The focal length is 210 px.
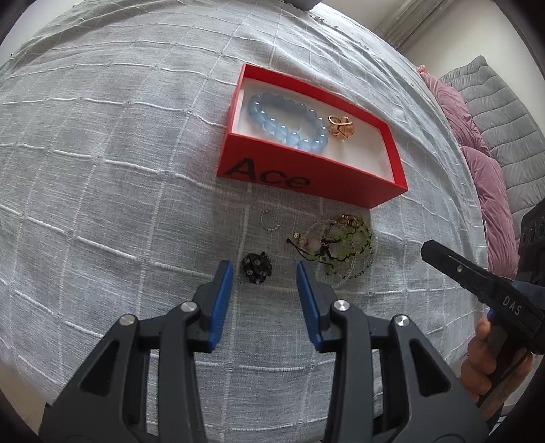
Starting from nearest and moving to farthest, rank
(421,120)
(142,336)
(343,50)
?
(142,336), (343,50), (421,120)

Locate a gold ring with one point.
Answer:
[341, 127]

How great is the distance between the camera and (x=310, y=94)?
7.14 inches

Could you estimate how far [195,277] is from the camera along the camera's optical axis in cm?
14.3

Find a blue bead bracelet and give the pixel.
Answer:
[288,121]

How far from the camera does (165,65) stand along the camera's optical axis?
0.621 ft

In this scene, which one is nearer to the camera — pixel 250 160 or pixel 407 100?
pixel 250 160

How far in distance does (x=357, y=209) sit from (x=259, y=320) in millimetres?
154

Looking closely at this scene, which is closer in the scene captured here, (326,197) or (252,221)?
(252,221)

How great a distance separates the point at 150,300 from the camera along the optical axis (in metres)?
0.126

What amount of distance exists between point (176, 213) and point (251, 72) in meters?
0.140

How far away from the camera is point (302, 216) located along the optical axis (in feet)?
0.615

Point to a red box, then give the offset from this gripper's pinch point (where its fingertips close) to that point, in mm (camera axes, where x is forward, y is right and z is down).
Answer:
[308,177], offset (38, 37, -65)

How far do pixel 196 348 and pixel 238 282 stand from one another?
0.088 m

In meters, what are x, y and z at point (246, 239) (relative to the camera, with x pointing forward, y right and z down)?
(0.165, -0.014, 0.019)

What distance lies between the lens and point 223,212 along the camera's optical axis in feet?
0.540

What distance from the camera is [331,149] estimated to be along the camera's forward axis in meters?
0.175

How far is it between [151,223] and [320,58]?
40.4cm

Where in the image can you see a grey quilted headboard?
(511, 112)

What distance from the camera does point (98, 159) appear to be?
0.137m

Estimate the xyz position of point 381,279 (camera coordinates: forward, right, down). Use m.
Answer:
(0.203, 0.134, 0.073)
